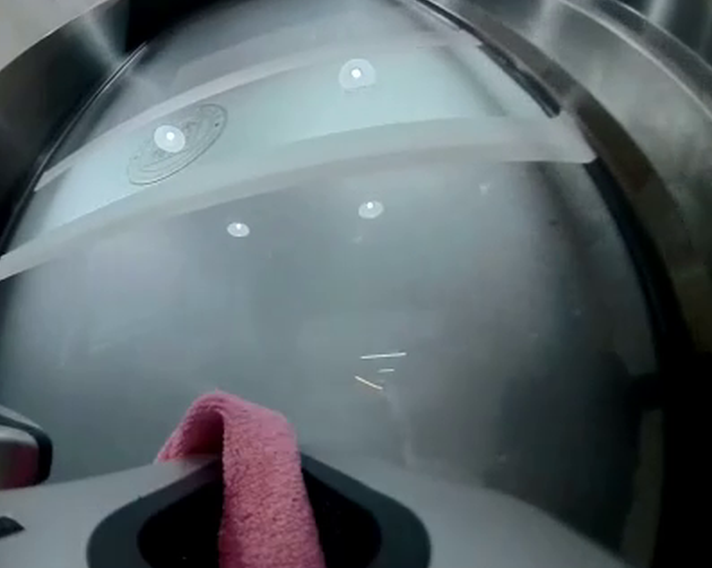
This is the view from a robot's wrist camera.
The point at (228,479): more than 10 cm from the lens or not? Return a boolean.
False
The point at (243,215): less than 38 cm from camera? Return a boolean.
True
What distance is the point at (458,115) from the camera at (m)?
That's 0.216 m.
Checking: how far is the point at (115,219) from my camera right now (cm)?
20.1 cm or so.
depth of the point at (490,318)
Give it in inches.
The depth is 6.4 in.
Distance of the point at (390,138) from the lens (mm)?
Depth: 209 mm.
